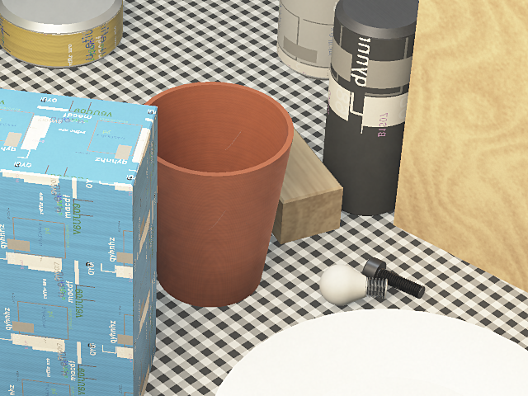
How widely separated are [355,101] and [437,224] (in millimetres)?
90

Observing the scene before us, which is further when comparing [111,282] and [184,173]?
[184,173]

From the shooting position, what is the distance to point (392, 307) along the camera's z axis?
3.268ft

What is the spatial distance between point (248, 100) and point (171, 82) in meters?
0.190

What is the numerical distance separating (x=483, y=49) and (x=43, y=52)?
33.7cm

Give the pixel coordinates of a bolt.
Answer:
(394, 280)

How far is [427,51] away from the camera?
97.1cm

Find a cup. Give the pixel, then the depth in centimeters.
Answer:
(217, 207), 93.2 centimeters

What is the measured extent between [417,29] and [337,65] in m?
0.060

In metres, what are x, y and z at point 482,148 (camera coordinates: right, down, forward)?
(0.122, -0.028, 0.980)

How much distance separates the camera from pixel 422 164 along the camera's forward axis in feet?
3.329

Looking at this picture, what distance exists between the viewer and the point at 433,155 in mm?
1006

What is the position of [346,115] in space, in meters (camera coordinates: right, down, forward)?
(0.047, -0.048, 1.016)

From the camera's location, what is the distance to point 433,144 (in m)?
1.002

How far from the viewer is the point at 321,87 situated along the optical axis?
1164 mm

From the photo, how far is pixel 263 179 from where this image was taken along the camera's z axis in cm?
93.1

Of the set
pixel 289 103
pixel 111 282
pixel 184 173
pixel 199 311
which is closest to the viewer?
pixel 111 282

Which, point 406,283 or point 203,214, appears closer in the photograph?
point 203,214

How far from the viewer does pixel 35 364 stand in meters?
0.885
